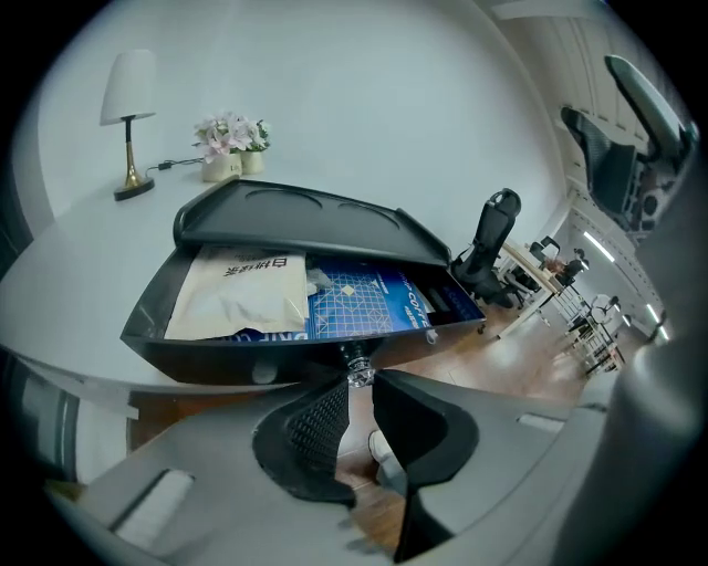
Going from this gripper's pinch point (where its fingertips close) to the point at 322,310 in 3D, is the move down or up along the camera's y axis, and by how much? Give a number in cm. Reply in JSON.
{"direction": "up", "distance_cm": 3.4}

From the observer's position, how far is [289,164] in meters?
0.906

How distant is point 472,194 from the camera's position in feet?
4.754

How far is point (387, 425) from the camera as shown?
8.4cm

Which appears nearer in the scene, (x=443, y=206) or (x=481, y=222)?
(x=481, y=222)

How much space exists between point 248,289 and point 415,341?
4.59 inches

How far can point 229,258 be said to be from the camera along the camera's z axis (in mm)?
108

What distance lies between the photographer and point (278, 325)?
88 millimetres

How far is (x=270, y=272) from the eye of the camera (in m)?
0.103

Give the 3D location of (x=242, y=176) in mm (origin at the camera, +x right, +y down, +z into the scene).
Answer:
(-370, -354, 430)

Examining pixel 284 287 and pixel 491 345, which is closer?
pixel 284 287

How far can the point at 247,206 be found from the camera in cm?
13.2

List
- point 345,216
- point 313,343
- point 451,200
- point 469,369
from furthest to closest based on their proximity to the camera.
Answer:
point 451,200 → point 469,369 → point 345,216 → point 313,343

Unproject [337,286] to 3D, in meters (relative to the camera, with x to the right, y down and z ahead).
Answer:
(-0.015, 0.003, 0.140)

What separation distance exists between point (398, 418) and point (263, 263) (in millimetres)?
129

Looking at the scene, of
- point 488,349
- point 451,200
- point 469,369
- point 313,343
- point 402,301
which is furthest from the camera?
point 451,200

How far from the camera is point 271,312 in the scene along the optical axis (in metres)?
0.088

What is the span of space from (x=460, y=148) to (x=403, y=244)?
5.493 feet

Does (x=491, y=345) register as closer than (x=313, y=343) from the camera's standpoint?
No

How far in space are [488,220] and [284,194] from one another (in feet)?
4.531

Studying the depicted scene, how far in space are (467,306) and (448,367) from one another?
114.3 cm

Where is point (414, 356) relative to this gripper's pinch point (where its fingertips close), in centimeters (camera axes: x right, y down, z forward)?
(4.2, 0.9, 2.1)

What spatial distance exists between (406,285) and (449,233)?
203.5 cm

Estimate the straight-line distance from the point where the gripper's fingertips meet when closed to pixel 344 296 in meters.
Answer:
0.053

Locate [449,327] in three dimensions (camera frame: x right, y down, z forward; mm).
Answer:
(73, 34, 117)

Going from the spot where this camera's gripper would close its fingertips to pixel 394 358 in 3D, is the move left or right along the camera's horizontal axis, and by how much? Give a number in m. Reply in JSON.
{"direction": "right", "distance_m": 0.022}

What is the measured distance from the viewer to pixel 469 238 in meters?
1.947
